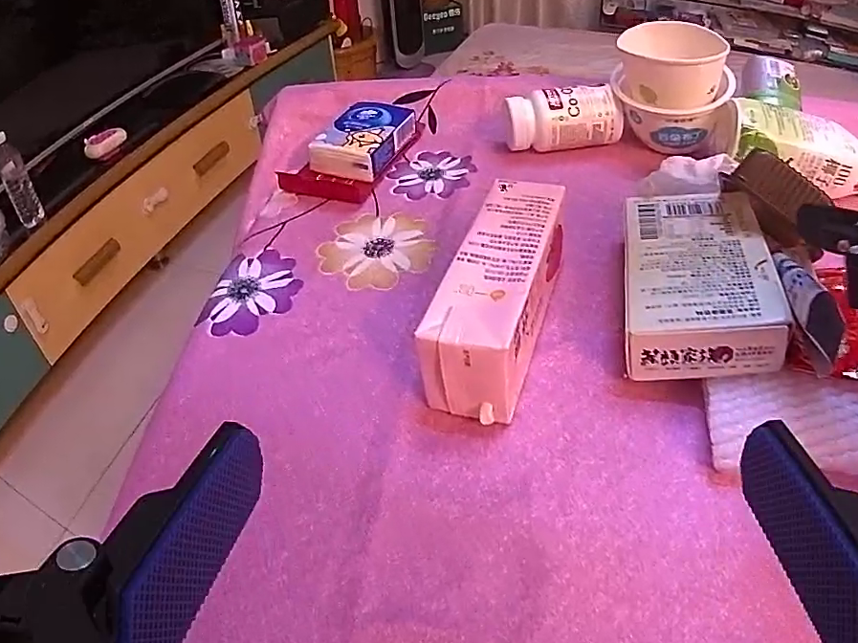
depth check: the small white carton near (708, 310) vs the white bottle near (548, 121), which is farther white bottle
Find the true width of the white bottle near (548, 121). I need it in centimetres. 4.6
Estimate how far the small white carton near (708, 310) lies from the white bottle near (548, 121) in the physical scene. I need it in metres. 0.214
